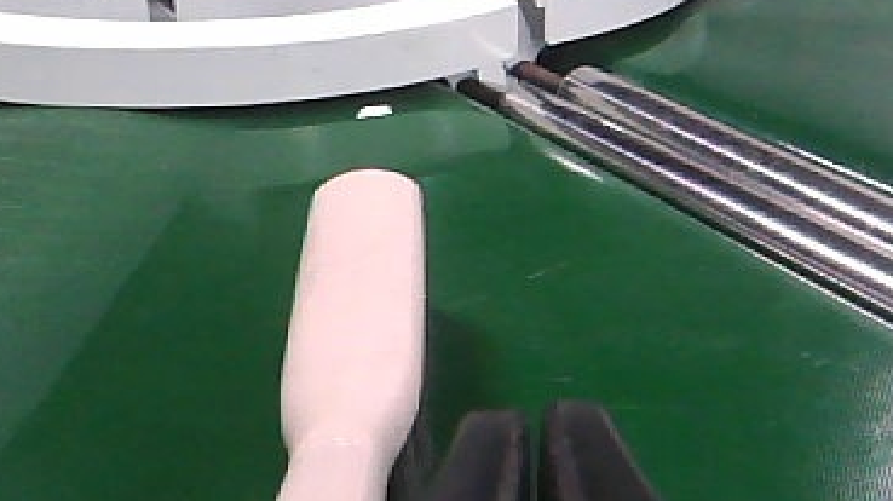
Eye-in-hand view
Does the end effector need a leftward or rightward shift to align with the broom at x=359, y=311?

left

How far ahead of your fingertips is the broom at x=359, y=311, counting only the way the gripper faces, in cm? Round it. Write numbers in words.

twenty centimetres

